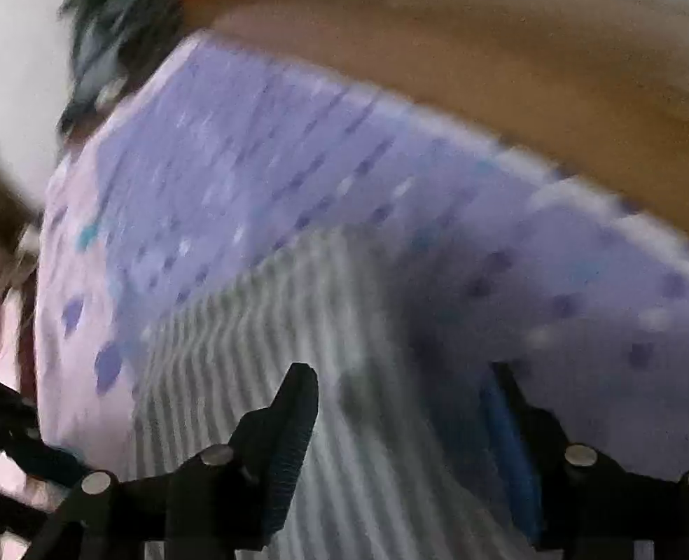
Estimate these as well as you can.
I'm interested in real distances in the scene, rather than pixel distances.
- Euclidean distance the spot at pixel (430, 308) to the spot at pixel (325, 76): 28 cm
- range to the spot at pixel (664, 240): 17 cm
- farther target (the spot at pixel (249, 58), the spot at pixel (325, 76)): the spot at pixel (249, 58)
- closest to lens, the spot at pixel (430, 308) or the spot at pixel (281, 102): the spot at pixel (430, 308)
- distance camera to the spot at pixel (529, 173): 22 cm
